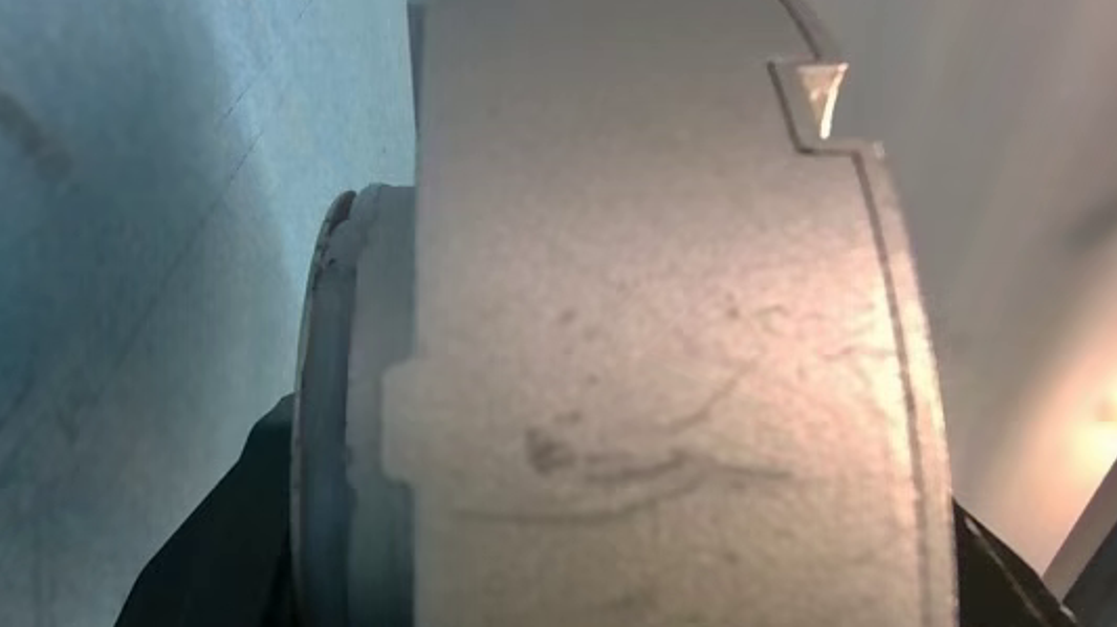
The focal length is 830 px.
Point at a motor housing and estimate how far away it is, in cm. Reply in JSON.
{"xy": [648, 449], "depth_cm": 5.7}
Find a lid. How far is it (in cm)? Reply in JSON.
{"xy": [336, 508], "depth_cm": 6.5}
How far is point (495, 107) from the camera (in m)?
0.065
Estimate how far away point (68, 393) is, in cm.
10.5
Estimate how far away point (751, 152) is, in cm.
6.3
